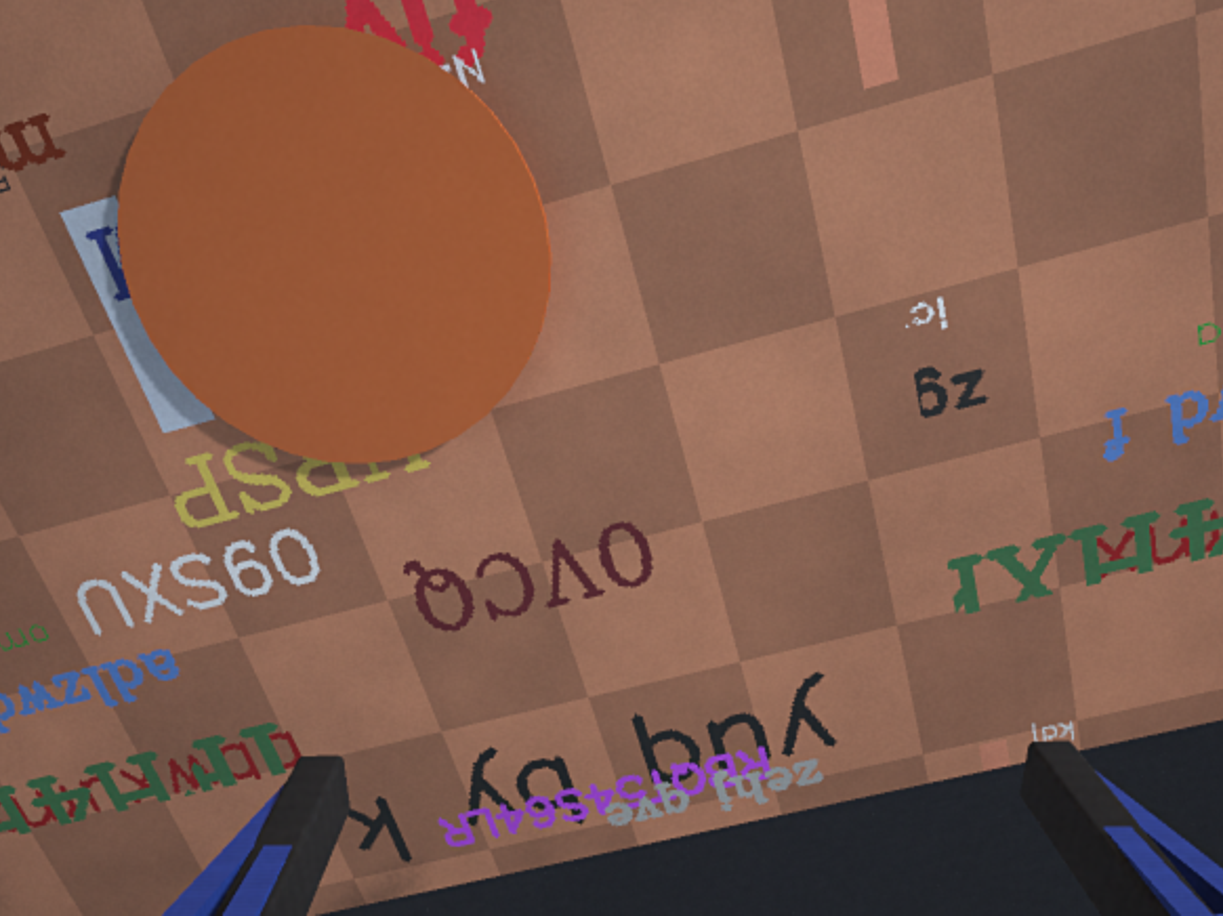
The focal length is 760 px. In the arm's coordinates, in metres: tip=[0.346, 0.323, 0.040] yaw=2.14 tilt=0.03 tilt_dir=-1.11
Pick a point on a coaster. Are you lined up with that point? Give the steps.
Coaster: pixel (333, 244)
Spot straight below the gripper: (663, 529)
Offset right in the image ≈ -0.068 m
Offset up in the image ≈ 0.065 m
Image right, in the arm's axes = (cos(yaw), sin(yaw)) = (cos(2.14), sin(2.14)) = (-0.539, 0.842)
Image up, in the arm's axes = (-sin(yaw), cos(yaw)) = (-0.842, -0.539)
Move = offset right × image right + offset up × image up = -0.068 × (-0.539, 0.842) + 0.065 × (-0.842, -0.539) = (-0.018, -0.092) m
Goal = tip + move = (0.346, 0.323) + (-0.018, -0.092) = (0.328, 0.231) m
Length of the move = √((-0.018)² + (-0.092)²) = 0.094 m
Lined up (within 0.02 m)? 0.094 ≥ 0.02, so no
